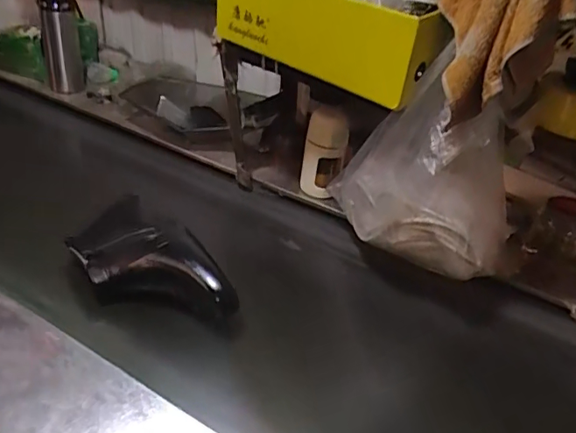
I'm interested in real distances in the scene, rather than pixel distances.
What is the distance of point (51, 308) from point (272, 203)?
0.43m

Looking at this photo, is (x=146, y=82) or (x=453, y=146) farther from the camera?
(x=146, y=82)

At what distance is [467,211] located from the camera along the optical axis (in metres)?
0.70

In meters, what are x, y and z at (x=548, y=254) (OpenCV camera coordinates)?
(0.432, 0.063, 0.860)

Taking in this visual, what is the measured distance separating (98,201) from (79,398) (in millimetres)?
615

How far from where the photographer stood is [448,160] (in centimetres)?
64.0

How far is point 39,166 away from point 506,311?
92.8cm

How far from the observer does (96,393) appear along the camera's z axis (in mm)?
542

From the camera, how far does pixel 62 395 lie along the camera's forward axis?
539 mm

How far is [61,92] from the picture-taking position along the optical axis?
1.20 meters

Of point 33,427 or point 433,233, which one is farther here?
point 433,233

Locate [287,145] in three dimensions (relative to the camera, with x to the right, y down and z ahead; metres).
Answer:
(-0.001, -0.155, 1.139)

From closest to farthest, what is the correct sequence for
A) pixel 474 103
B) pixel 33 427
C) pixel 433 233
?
pixel 33 427 → pixel 474 103 → pixel 433 233

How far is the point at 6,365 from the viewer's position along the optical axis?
55.4 cm

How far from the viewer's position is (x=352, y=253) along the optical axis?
866 millimetres

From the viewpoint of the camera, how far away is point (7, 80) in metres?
1.18

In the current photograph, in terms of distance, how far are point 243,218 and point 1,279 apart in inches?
15.53

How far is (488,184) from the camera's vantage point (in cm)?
68.3

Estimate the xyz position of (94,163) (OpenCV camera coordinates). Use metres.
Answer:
(-0.384, -0.105, 1.031)

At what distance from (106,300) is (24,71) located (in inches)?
32.41

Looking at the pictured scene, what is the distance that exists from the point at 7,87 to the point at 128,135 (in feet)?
1.09

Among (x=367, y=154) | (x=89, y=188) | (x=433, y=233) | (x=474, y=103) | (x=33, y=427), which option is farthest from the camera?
(x=89, y=188)

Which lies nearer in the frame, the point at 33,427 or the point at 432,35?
the point at 33,427
